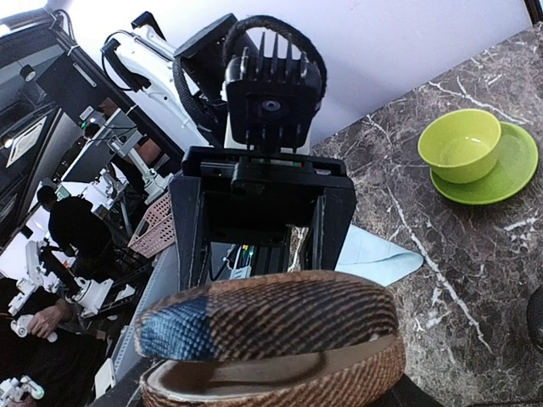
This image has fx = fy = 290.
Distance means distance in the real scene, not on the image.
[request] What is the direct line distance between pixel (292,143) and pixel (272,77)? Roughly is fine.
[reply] 5 cm
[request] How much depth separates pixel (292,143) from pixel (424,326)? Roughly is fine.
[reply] 9 cm
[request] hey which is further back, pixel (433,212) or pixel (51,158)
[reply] Pixel (51,158)
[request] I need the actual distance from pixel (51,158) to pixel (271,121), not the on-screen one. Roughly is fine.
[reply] 613 cm
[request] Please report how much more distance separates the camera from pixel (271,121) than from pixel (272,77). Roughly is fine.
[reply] 3 cm
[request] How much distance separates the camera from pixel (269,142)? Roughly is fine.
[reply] 15 cm
